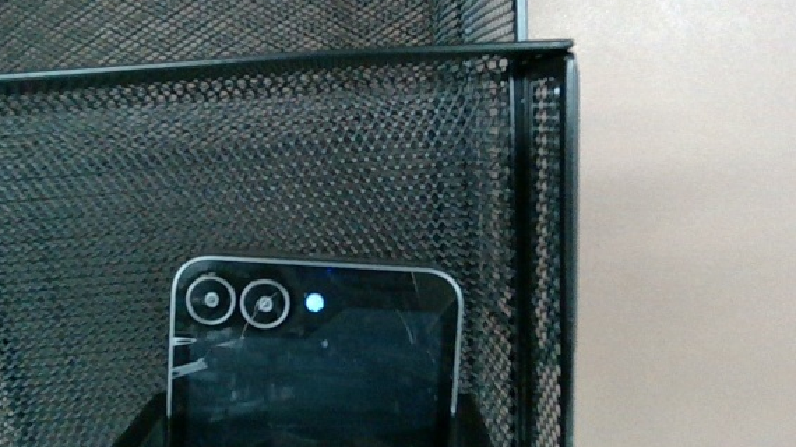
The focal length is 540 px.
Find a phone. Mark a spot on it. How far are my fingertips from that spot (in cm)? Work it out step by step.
Where the fingertips would meet: at (317, 415), depth: about 16.4 cm
Phone: at (310, 405), depth: about 14.3 cm
Forward = object depth - fingertip depth = 14.3 - 16.4 = -2.1 cm
Right of the fingertips: about 0.0 cm
Down from the fingertips: about -1.0 cm
Straight-line distance = sqrt(forward^2 + right^2 + down^2) = sqrt((-2.1)^2 + 0.0^2 + (-1.0)^2) = 2.3 cm
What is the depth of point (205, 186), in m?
0.27
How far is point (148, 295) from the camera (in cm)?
27.9
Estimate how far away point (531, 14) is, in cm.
27.0
